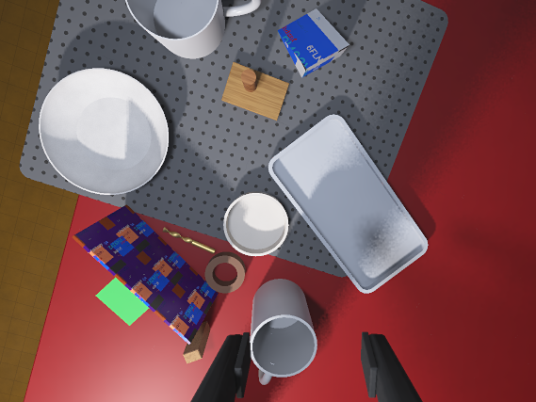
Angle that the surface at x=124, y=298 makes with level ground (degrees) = 0 deg
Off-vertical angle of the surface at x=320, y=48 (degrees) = 49 deg
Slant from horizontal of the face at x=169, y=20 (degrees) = 0 deg
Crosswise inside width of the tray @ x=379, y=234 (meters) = 0.10 metres
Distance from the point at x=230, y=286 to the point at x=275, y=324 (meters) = 0.09 metres
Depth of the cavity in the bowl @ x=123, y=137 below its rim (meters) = 0.03 metres
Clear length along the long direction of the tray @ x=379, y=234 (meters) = 0.22 metres
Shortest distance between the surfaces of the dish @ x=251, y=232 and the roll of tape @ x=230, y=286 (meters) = 0.01 metres
